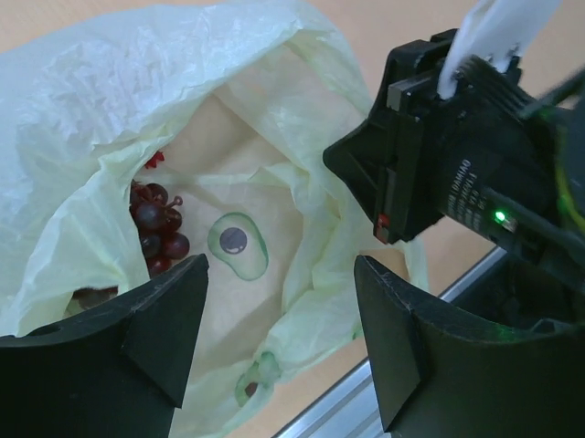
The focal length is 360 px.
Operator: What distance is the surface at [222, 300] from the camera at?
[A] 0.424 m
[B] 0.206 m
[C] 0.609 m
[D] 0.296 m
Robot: D
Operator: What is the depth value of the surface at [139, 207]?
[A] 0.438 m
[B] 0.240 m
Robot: B
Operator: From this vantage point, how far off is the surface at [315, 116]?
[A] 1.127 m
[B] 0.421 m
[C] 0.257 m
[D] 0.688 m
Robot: C
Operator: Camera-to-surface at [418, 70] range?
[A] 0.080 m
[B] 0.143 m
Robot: B
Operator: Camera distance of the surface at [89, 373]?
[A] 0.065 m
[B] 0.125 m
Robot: A
